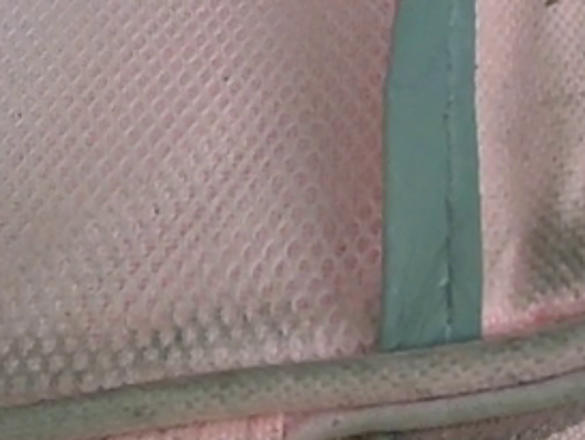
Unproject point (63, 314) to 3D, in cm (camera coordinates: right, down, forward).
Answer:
(-2.2, 0.9, 8.3)

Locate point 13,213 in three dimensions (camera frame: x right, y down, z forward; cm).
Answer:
(-2.8, -0.1, 8.9)

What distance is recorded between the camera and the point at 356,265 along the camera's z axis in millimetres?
78

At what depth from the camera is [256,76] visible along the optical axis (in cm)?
8.7

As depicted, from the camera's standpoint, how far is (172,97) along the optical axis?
0.09 meters

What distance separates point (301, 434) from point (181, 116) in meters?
0.03

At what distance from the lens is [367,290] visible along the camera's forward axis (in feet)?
0.25

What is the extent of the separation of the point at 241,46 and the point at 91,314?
0.101 feet

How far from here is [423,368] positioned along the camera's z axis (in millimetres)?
73

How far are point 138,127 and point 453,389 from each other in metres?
0.04

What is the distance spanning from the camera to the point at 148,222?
0.08 m

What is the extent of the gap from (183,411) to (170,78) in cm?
3.4

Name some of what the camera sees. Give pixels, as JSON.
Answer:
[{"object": "grey strip", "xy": [431, 13]}]

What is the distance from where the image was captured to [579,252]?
0.254ft

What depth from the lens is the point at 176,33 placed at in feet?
0.30
